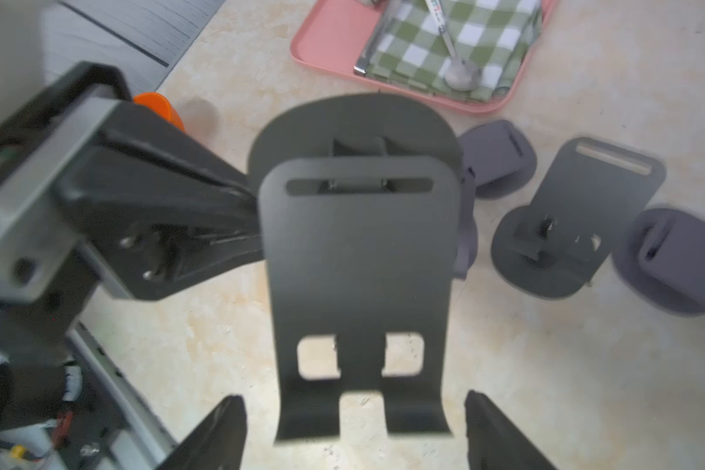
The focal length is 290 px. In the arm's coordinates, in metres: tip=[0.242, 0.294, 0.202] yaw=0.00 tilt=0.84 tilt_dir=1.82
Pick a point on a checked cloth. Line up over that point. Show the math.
Checked cloth: pixel (464, 16)
Spot straight below the gripper: (413, 366)
Error right in the picture ≈ 0.082 m
Error up in the picture ≈ 0.357 m
Picture right, in the arm's axes = (cos(yaw), sin(yaw)) = (cos(0.00), sin(0.00)) = (1.000, 0.000)
Picture up, in the arm's axes = (-sin(yaw), cos(yaw)) = (0.000, 1.000)
Move = error right × picture right + error up × picture up = 0.082 × (1.000, 0.000) + 0.357 × (0.000, 1.000) = (0.082, 0.357) m
Goal = tip + move = (0.242, 0.294) + (0.082, 0.357) = (0.324, 0.651) m
Distance to move = √(0.082² + 0.357²) = 0.366 m
Already lined up (within 0.02 m)? 0.366 ≥ 0.02, so no
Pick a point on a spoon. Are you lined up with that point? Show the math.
Spoon: pixel (462, 75)
Spot straight below the gripper: (413, 366)
Error right in the picture ≈ 0.072 m
Error up in the picture ≈ 0.276 m
Picture right, in the arm's axes = (cos(yaw), sin(yaw)) = (cos(0.00), sin(0.00)) = (1.000, 0.000)
Picture up, in the arm's axes = (-sin(yaw), cos(yaw)) = (0.000, 1.000)
Move = error right × picture right + error up × picture up = 0.072 × (1.000, 0.000) + 0.276 × (0.000, 1.000) = (0.072, 0.276) m
Goal = tip + move = (0.242, 0.294) + (0.072, 0.276) = (0.314, 0.570) m
Distance to move = √(0.072² + 0.276²) = 0.285 m
Lined up (within 0.02 m)? 0.285 ≥ 0.02, so no
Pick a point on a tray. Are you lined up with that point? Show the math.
Tray: pixel (546, 26)
Spot straight below the gripper: (413, 366)
Error right in the picture ≈ 0.168 m
Error up in the picture ≈ 0.332 m
Picture right, in the arm's axes = (cos(yaw), sin(yaw)) = (cos(0.00), sin(0.00)) = (1.000, 0.000)
Picture up, in the arm's axes = (-sin(yaw), cos(yaw)) = (0.000, 1.000)
Move = error right × picture right + error up × picture up = 0.168 × (1.000, 0.000) + 0.332 × (0.000, 1.000) = (0.168, 0.332) m
Goal = tip + move = (0.242, 0.294) + (0.168, 0.332) = (0.410, 0.626) m
Distance to move = √(0.168² + 0.332²) = 0.372 m
Lined up (within 0.02 m)? 0.372 ≥ 0.02, so no
